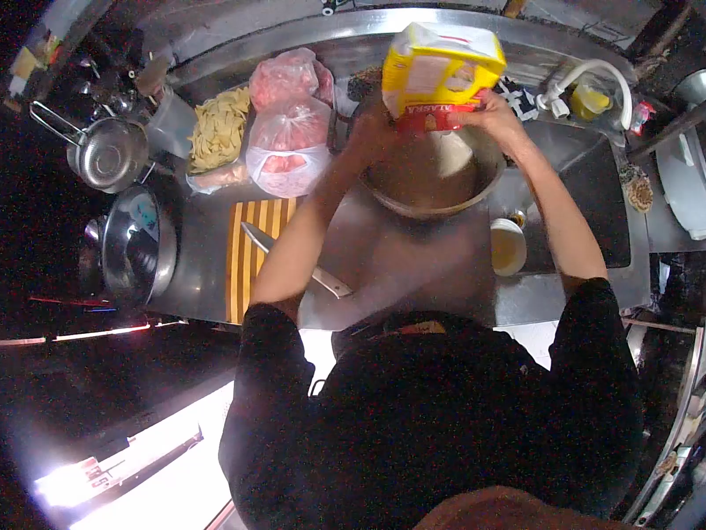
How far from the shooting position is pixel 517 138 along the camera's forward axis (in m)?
0.282

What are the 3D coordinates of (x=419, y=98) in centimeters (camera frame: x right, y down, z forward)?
(8.4, -22.5, 30.8)

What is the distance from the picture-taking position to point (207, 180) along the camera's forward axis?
0.644m

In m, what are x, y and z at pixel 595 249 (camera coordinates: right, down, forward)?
(0.313, -0.018, 0.247)

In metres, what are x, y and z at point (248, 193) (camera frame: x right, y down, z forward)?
(-0.268, -0.179, 0.637)

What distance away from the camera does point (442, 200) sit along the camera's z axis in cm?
53.9

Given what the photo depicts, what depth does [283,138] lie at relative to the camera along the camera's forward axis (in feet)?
1.430

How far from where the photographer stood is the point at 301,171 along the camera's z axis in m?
0.480

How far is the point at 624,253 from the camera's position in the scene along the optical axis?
1.488 ft

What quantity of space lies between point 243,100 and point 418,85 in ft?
1.589

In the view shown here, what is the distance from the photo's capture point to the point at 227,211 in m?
0.671

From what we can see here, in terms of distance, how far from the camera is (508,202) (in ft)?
2.782

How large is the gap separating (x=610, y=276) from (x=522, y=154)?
1.701 feet

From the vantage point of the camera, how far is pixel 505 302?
20.20 inches
